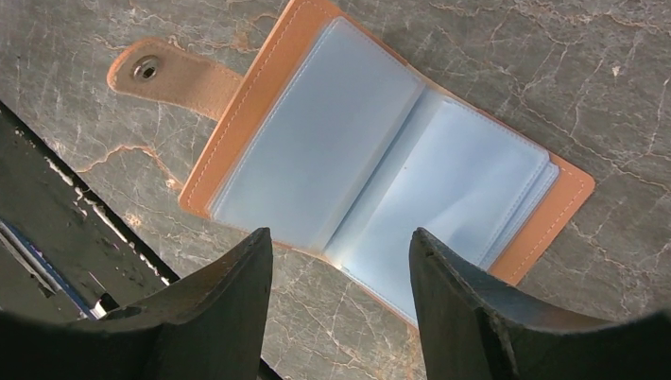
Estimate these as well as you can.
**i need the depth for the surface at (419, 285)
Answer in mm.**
About 129 millimeters.

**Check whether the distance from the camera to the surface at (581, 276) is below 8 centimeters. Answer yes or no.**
No.

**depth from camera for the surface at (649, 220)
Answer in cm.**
About 16.7 centimeters.

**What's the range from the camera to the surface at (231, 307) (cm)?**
About 9.5 centimeters.

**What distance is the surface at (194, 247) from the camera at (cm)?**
About 24.4 centimeters.

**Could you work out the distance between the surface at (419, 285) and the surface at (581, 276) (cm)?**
About 9.6 centimeters.

